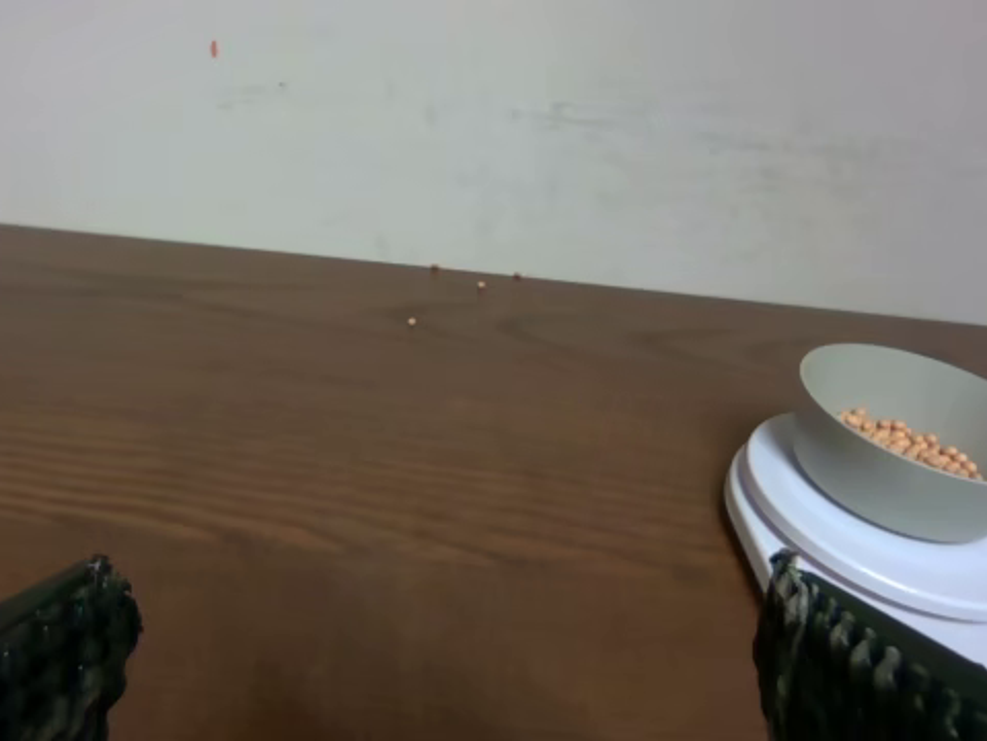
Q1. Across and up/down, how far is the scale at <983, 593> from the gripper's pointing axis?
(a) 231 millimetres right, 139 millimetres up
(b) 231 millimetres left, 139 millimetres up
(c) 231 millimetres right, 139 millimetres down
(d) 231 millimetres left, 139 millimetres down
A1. (c)

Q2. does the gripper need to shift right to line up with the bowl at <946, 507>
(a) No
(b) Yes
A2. (b)

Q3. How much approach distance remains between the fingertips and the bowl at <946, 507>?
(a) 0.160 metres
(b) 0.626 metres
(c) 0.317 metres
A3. (a)

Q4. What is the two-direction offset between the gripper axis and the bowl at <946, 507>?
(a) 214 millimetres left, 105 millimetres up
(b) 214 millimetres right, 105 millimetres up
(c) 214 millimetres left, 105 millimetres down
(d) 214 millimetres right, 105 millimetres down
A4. (d)

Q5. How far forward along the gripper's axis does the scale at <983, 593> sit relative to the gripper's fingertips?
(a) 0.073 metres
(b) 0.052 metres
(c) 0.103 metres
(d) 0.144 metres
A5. (d)

